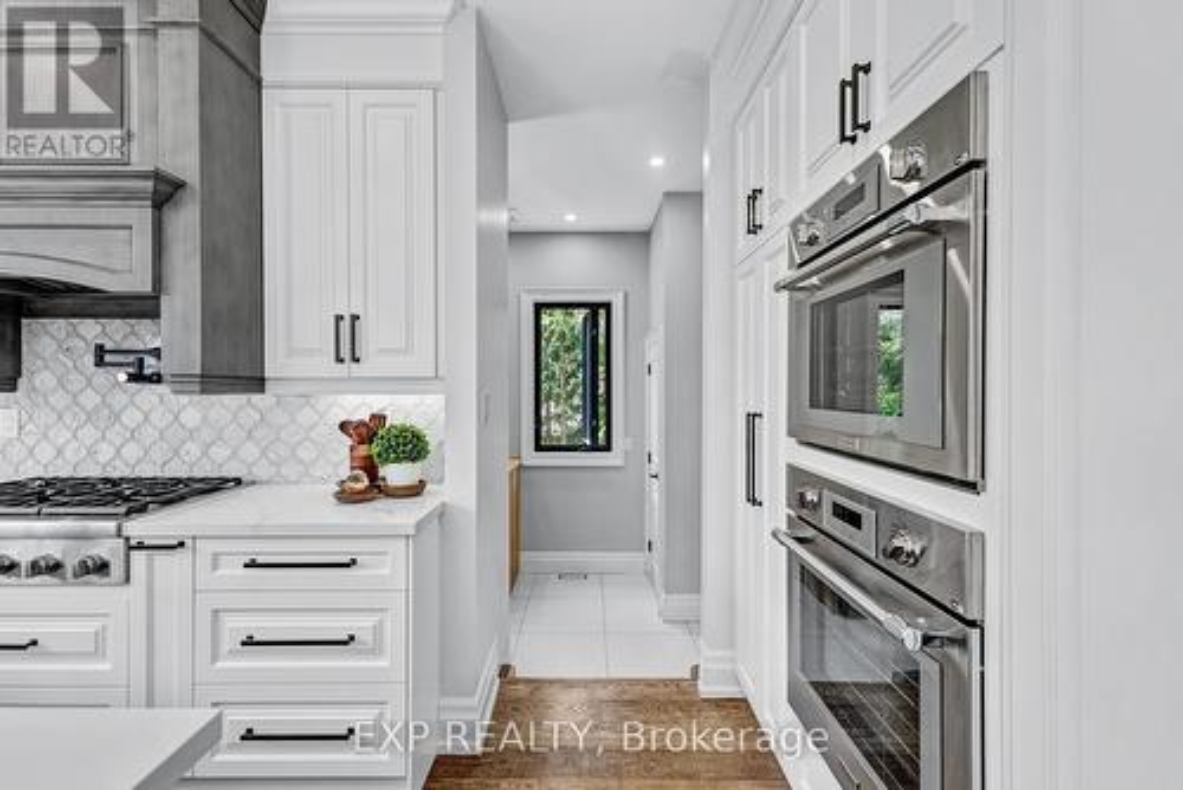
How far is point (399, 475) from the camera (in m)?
2.701
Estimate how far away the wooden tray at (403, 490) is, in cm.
270.7
